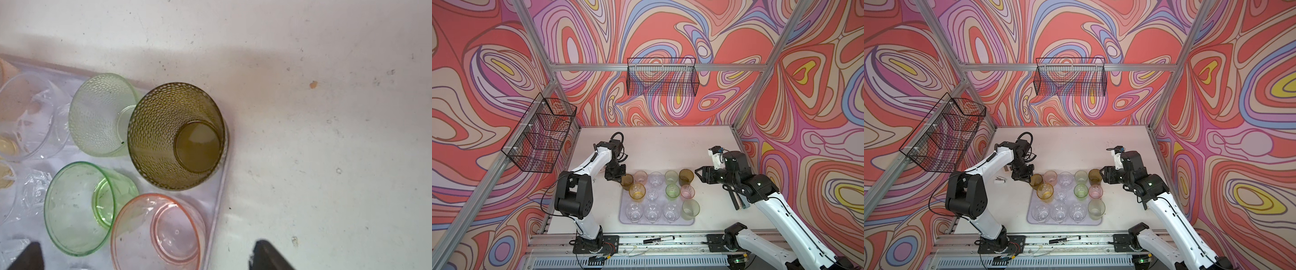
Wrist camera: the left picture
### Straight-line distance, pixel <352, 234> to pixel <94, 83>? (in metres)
approximately 0.258 metres

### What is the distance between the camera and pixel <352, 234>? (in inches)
approximately 12.0 inches

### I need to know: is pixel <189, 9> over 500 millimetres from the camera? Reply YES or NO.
NO

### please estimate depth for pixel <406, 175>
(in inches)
approximately 12.0 inches

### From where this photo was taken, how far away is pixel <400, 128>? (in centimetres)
approximately 30.8 centimetres

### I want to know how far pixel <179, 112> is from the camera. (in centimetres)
approximately 29.1 centimetres

